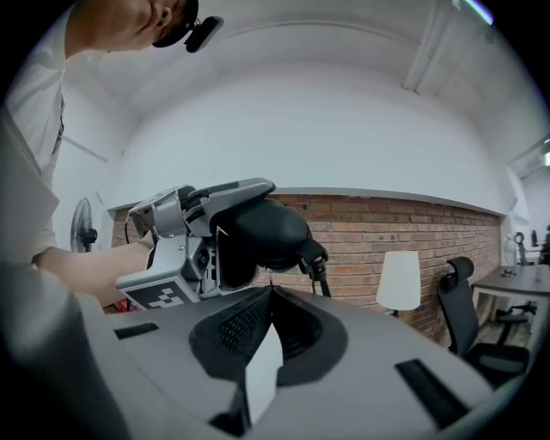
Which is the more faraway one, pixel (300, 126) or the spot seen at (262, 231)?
pixel (300, 126)
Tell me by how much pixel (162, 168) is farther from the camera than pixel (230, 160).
approx. 0.115 m
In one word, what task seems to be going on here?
Gripping
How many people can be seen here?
There is one person in view.
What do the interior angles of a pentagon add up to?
540 degrees
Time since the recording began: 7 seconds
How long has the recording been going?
It has been going for 7 seconds.
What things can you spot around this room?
I can see a grey table, a handheld gripper device, a fan, a white lampshade, a black office chair, a desk and a brick wall.
